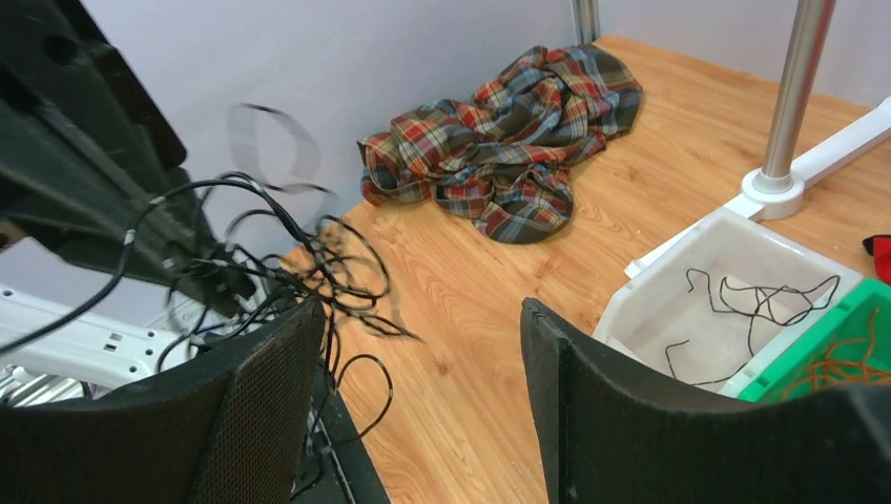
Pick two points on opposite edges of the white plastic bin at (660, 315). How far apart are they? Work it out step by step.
Real size ≈ 12.1 cm
Edge pixels: (672, 247), (775, 357)
Size in the image = √((775 - 672)² + (357 - 247)²) = 151 px
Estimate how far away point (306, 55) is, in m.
0.62
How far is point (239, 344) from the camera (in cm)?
10.0
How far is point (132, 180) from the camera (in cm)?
12.6
